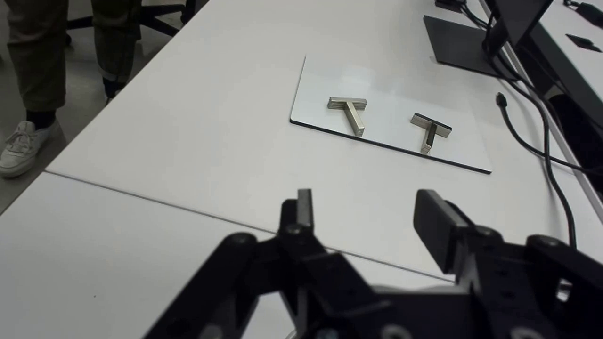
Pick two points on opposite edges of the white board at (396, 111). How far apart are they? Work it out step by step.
True size ≈ 28.8 cm
Opposite edges: (298, 85), (480, 133)
Apparent size = √((480 − 298)² + (133 − 85)²) = 188 px
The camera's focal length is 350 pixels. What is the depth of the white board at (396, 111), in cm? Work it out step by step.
Depth = focal length × true size ÷ apparent size = 350 × 28.8 ÷ 188 = 53.6 cm
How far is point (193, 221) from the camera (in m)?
0.337
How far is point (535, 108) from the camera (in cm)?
63.4
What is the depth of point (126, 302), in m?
0.284
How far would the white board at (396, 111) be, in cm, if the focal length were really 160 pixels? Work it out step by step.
Depth = focal length × true size ÷ apparent size = 160 × 28.8 ÷ 188 = 24.5 cm
